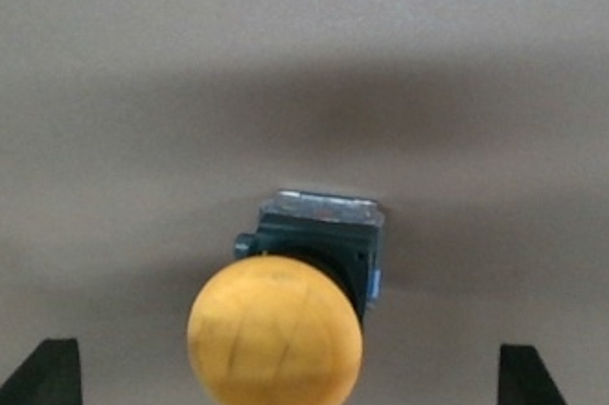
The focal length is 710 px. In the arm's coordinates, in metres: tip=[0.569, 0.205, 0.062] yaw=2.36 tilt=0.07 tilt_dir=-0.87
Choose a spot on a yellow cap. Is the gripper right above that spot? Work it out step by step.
Yellow cap: at (275, 339)
Spot straight below the gripper: (296, 363)
Error right in the image: about -0.003 m
Error up in the image: about 0.013 m
Image right, in the arm's axes = (cos(yaw), sin(yaw)) = (cos(2.36), sin(2.36)) = (-0.710, 0.704)
Image up, in the arm's axes = (-sin(yaw), cos(yaw)) = (-0.704, -0.710)
Move = error right * image right + error up * image up = -0.003 * (-0.710, 0.704) + 0.013 * (-0.704, -0.710) = (-0.007, -0.011) m
New position = tip + move = (0.569, 0.205) + (-0.007, -0.011) = (0.562, 0.194) m
Length of the move = sqrt((-0.007)^2 + (-0.011)^2) = 0.013 m
Lined up (within 0.02 m)? 0.013 < 0.02, so yes
